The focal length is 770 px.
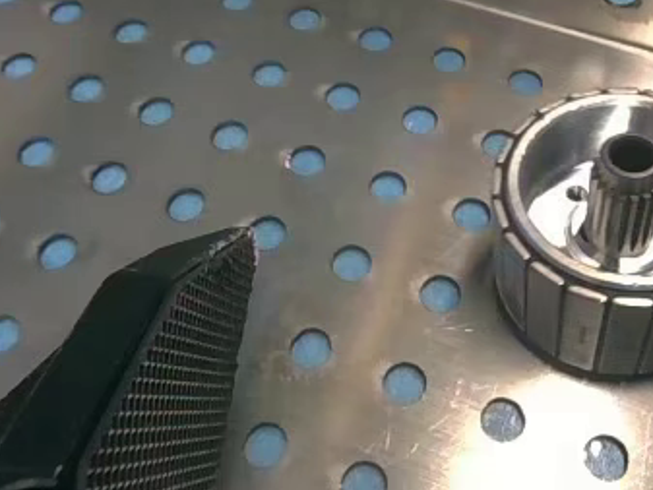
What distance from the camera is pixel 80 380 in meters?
0.070

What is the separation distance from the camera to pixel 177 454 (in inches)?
3.16

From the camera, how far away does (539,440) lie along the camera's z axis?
0.345ft

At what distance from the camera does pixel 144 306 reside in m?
0.078

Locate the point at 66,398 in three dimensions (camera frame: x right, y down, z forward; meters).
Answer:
(-0.021, 0.012, 0.068)

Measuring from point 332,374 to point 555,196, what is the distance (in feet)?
0.134

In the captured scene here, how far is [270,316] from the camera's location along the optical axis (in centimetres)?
11.9

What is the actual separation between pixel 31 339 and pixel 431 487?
6.3 cm

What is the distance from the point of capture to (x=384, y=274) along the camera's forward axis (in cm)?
12.0

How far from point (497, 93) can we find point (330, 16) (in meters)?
0.037

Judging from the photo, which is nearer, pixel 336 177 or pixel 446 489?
pixel 446 489

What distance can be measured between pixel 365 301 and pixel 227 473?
31 millimetres

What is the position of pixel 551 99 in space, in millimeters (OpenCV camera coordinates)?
(40, -26, 132)

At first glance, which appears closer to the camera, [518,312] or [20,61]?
[518,312]

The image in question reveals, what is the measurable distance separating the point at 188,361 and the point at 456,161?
63mm

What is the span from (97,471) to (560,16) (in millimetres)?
114

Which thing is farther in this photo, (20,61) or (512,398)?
(20,61)

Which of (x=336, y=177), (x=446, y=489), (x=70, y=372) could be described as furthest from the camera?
(x=336, y=177)

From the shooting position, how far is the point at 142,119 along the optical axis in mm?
141

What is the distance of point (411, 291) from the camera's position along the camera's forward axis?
0.118 meters

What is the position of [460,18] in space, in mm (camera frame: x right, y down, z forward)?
(26, -44, 144)

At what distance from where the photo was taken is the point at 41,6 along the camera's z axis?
158 millimetres

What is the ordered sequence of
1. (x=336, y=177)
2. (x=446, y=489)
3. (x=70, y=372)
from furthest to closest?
(x=336, y=177) → (x=446, y=489) → (x=70, y=372)
